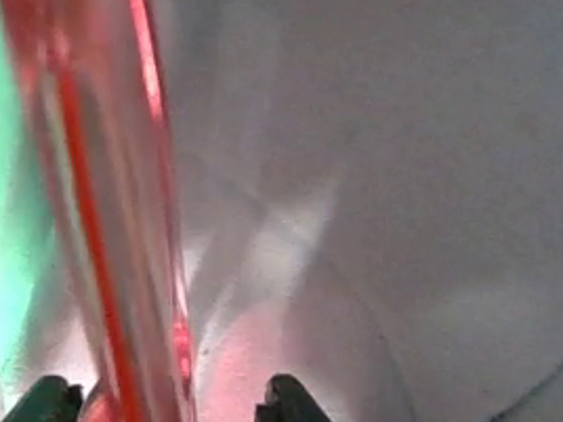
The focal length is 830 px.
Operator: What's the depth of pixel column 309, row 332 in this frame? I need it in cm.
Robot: 9.5 cm
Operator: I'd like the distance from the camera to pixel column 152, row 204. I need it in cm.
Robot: 9.3 cm
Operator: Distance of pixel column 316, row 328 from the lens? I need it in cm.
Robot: 9.4 cm
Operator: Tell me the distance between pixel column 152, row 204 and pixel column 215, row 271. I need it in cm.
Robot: 1.1 cm
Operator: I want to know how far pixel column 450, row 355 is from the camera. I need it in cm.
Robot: 8.3 cm
